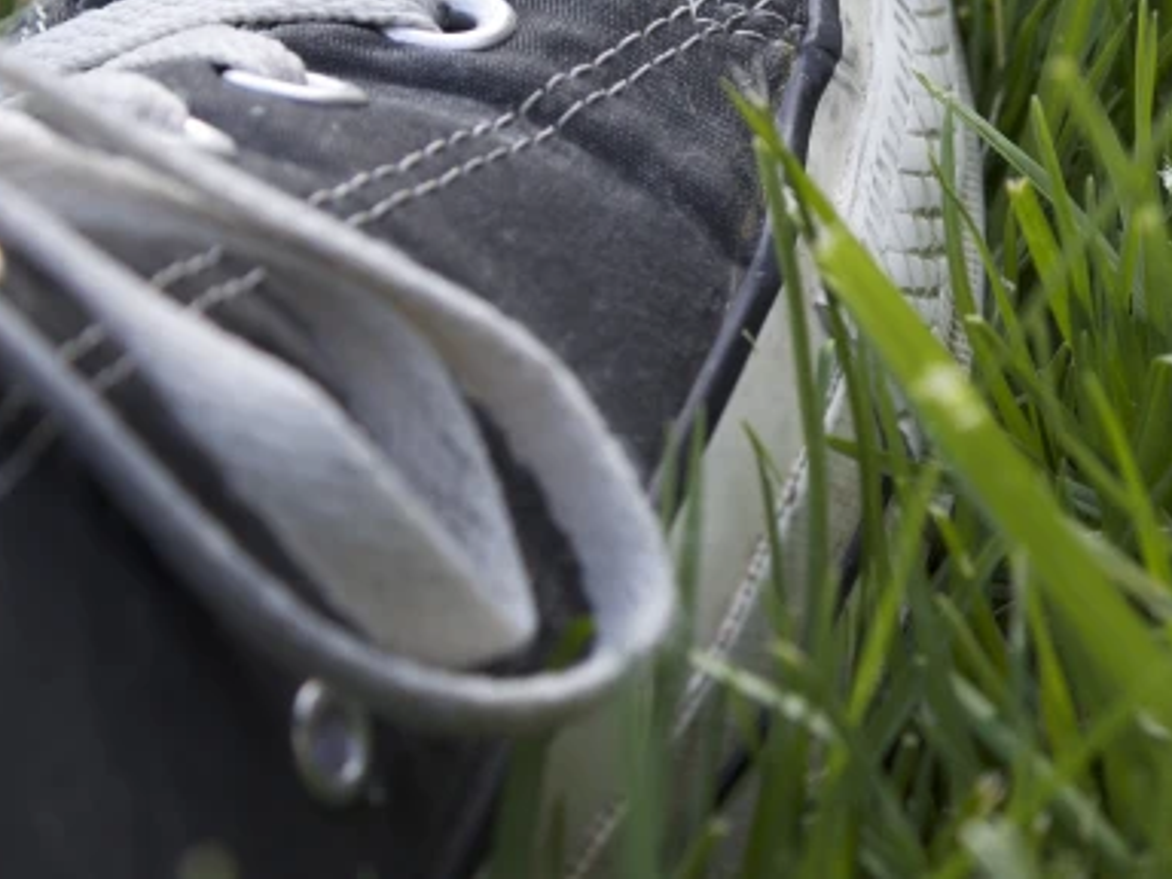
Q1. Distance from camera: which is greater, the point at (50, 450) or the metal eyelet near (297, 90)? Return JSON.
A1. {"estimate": "metal eyelet near (297, 90)"}

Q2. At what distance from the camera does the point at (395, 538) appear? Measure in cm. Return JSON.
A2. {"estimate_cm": 27.7}

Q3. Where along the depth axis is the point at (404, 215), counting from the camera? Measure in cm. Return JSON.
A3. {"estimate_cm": 31.6}

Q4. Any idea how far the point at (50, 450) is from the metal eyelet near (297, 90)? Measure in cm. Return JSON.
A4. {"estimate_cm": 6.4}

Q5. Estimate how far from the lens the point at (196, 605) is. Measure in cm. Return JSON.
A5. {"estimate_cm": 27.9}

